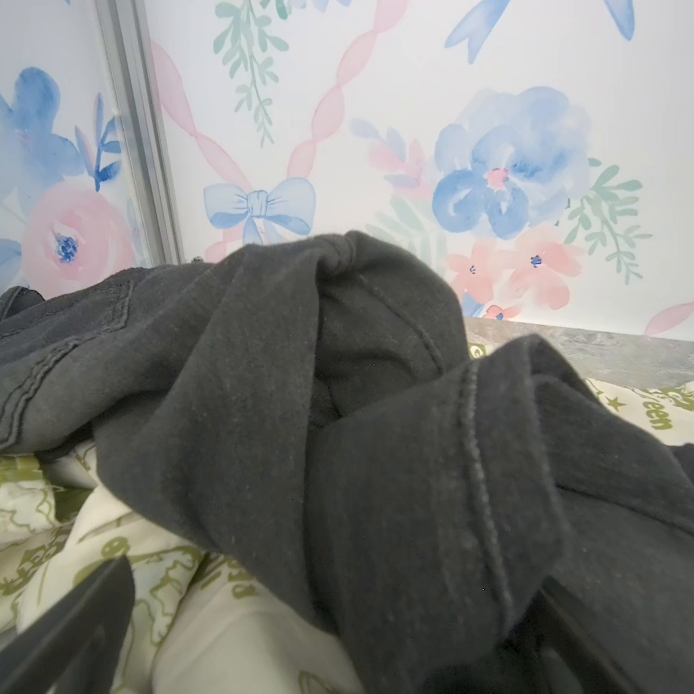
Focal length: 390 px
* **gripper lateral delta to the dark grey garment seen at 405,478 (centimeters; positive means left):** -2
